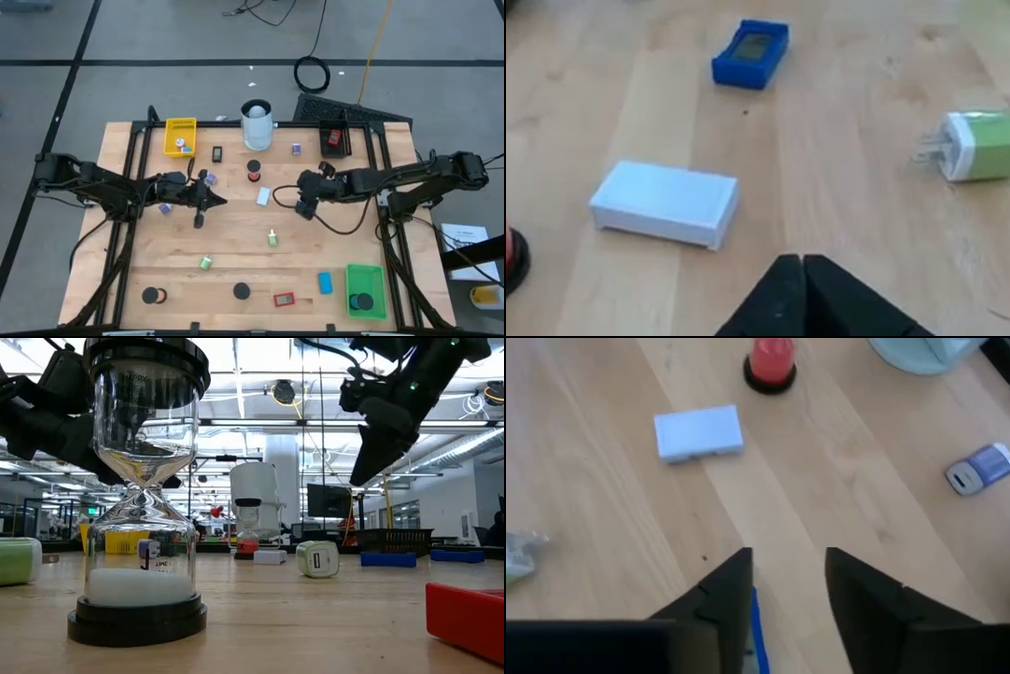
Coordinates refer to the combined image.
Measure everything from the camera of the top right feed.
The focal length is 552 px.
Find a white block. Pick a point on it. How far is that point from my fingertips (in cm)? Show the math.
Where the fingertips would meet: pixel (797, 273), depth ≈ 11.0 cm
White block: pixel (666, 202), depth ≈ 24.7 cm
Ahead = object depth − fingertip depth = 24.7 − 11.0 = 13.7 cm
Right of the fingertips ≈ -4.6 cm
Down from the fingertips ≈ -0.8 cm
Straight-line distance = √(ahead² + right² + down²) = √(13.7² + (-4.6)² + (-0.8)²) = 14.5 cm
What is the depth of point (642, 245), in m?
0.249
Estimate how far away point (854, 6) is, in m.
0.433
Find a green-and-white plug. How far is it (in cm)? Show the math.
Location: (978, 146)
Edge pixels: (974, 111), (974, 180)
Apparent size = 180 − 111 = 69 px
True size ≈ 3.4 cm
Distance from the camera = focal length × true size / apparent size = 552 × 3.4 / 69 = 27.2 cm
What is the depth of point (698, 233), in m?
0.239
